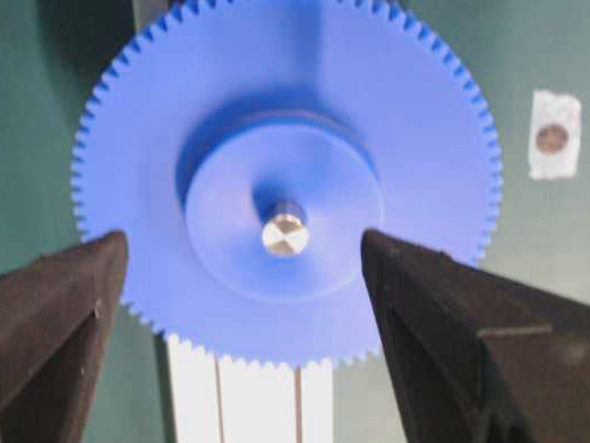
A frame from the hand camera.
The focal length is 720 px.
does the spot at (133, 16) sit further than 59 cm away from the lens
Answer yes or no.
no
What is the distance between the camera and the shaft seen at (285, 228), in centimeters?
19.2
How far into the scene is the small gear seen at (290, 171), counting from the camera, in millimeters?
196
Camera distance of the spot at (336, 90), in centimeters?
19.6
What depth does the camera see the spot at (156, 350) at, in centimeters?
29.8
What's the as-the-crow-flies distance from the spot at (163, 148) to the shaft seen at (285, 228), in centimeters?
4.2
